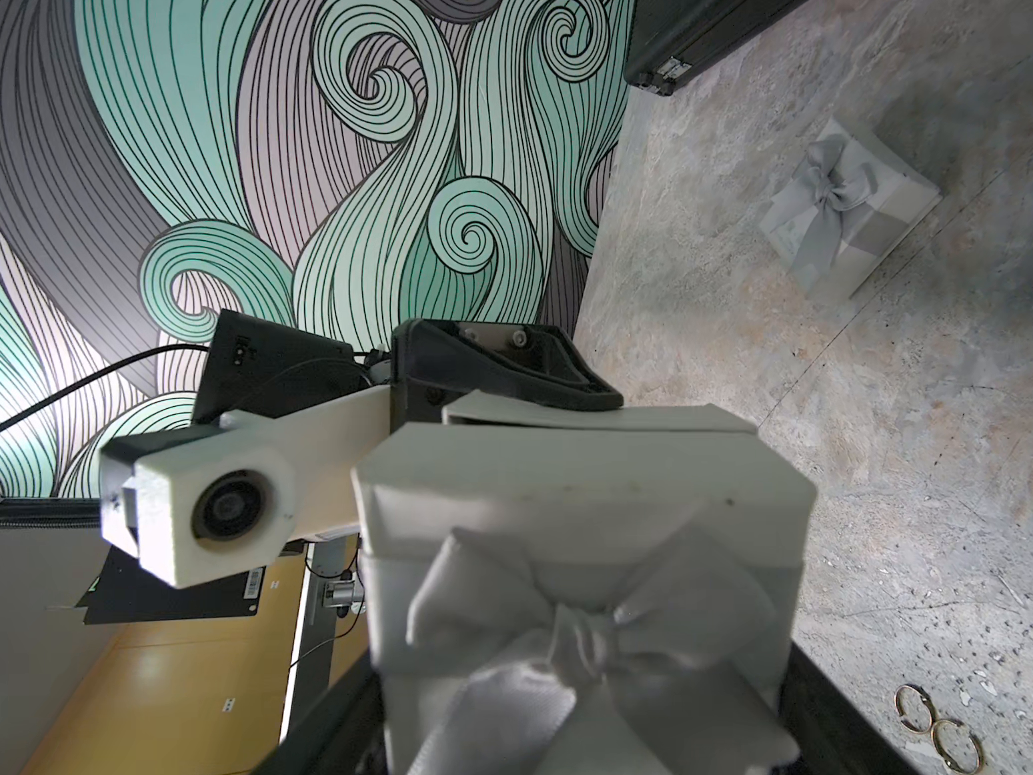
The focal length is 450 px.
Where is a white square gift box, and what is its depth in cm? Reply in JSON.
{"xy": [853, 201], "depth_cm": 24.1}
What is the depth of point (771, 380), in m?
0.335
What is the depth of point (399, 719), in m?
0.076
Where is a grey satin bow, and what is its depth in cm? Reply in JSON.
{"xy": [809, 193], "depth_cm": 26.9}
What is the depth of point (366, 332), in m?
0.719
